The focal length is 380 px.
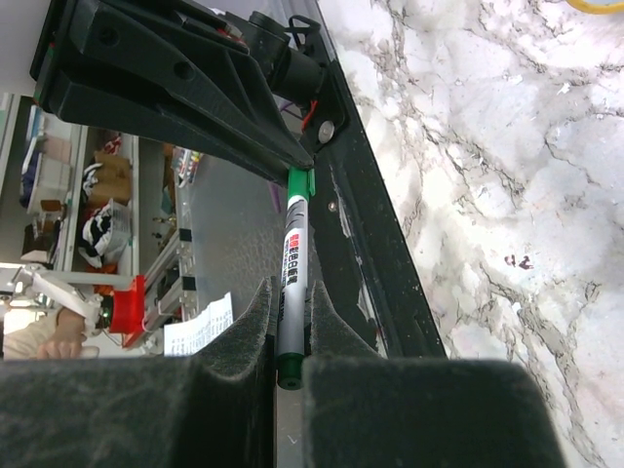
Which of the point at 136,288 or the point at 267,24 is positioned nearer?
the point at 267,24

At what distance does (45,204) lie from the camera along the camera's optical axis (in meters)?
1.881

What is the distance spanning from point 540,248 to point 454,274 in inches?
2.87

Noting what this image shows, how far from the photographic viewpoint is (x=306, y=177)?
21.0cm

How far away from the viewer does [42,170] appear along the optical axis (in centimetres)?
192.9

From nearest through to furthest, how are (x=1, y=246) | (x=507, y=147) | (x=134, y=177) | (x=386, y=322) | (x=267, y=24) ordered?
1. (x=507, y=147)
2. (x=386, y=322)
3. (x=267, y=24)
4. (x=1, y=246)
5. (x=134, y=177)

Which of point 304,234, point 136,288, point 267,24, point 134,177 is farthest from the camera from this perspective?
point 134,177

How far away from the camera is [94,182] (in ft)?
6.798

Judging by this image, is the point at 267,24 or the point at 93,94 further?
the point at 267,24

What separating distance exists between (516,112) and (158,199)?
2481mm

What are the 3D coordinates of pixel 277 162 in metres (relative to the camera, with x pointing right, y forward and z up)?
(-0.021, 0.215, 0.042)

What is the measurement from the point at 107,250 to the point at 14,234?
52.8 centimetres

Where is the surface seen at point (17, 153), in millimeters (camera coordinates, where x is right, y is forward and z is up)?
(-1637, 2074, 458)

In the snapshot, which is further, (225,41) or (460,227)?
(460,227)

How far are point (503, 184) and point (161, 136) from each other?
0.257 metres

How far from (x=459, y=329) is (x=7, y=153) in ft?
7.977

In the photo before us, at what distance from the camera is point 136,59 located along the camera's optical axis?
165 mm

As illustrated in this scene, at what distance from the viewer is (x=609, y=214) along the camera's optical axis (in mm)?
248

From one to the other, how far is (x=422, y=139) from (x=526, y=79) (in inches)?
4.02

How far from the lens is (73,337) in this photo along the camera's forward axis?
88.7cm

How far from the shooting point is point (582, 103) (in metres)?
0.269

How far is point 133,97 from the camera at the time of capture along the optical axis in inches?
7.04

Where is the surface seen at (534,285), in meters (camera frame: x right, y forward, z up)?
(0.162, 0.279, -0.036)
